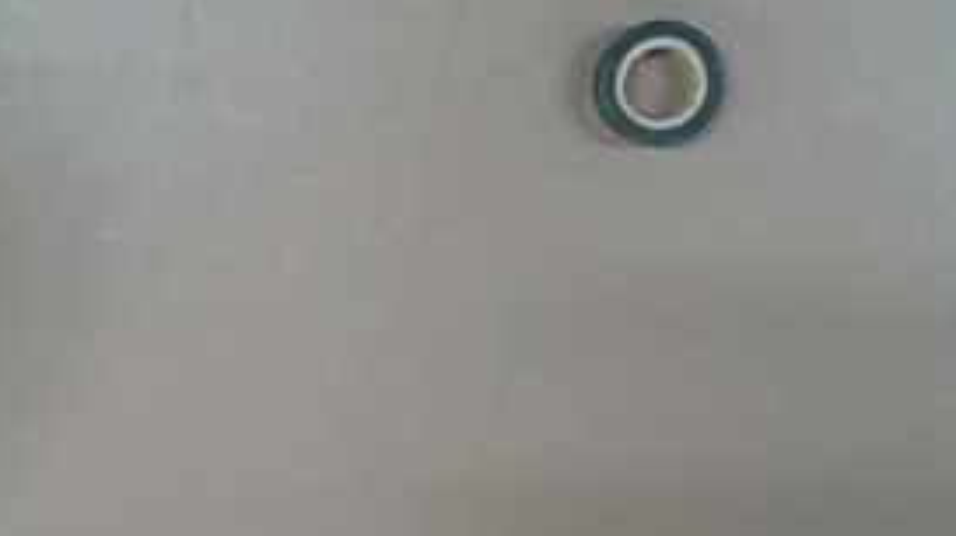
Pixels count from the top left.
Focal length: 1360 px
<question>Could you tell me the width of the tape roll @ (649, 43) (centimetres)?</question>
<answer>About 5.5 centimetres across.</answer>
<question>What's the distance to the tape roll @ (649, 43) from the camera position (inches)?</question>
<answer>It's about 22.5 inches away.</answer>
